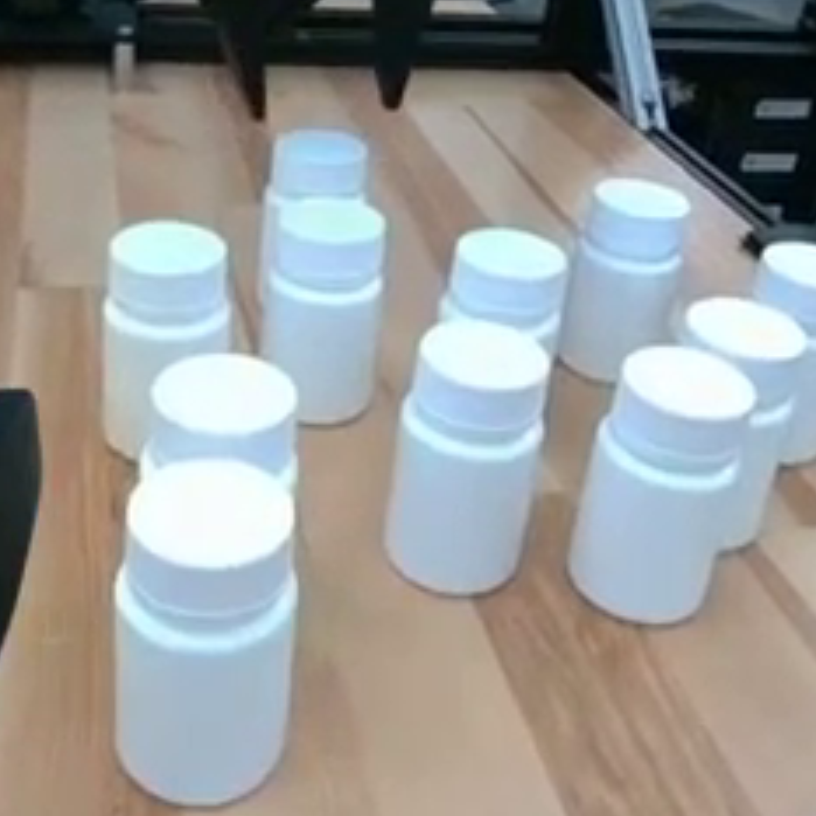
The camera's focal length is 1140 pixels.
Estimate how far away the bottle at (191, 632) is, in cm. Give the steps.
Physical size ≈ 3.7 cm
Endpoints: (117, 632), (292, 632)
Apparent size = 292 - 117 = 175 px
Distance = focal length * physical size / apparent size = 1140 * 3.7 / 175 = 24.1 cm
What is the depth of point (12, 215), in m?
0.518
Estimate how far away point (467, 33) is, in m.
0.792
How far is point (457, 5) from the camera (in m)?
0.839
